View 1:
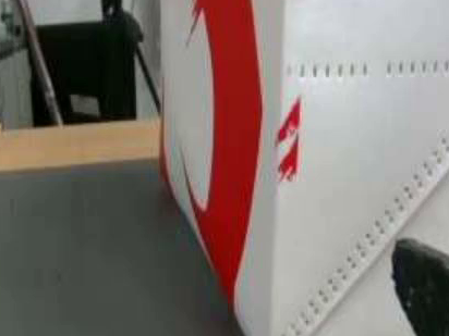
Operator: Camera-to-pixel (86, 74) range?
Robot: 2691 millimeters
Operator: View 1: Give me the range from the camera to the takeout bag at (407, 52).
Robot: 217 millimeters
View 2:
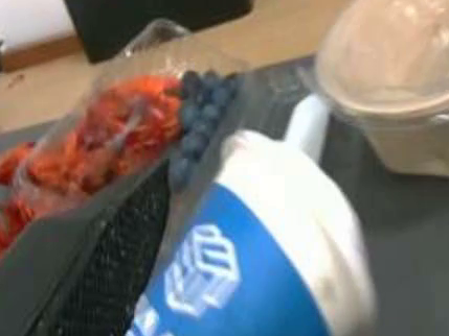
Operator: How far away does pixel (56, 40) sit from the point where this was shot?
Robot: 826 millimeters
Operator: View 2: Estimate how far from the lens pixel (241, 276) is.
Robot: 214 millimeters
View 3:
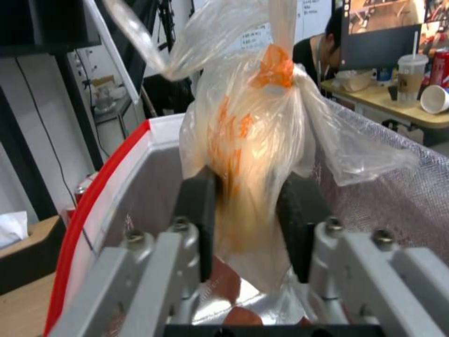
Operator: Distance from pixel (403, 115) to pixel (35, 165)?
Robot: 1378 millimeters
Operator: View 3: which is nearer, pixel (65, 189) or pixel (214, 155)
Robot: Pixel (214, 155)
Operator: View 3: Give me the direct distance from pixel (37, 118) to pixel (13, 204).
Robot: 256 millimeters
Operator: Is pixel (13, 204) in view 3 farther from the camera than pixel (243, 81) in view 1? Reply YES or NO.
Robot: YES
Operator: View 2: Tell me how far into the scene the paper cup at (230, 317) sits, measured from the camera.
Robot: 208 millimeters
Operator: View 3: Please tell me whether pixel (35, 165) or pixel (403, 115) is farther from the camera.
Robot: Pixel (403, 115)
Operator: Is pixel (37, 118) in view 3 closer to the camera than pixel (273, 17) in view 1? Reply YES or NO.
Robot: NO
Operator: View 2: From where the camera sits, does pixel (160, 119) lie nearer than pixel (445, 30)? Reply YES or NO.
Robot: NO
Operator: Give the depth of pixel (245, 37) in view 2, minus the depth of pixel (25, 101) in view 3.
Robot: -173 millimeters
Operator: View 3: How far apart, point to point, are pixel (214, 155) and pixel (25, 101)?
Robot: 1009 millimeters
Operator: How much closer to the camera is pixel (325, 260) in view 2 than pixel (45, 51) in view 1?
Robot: 2484 millimeters
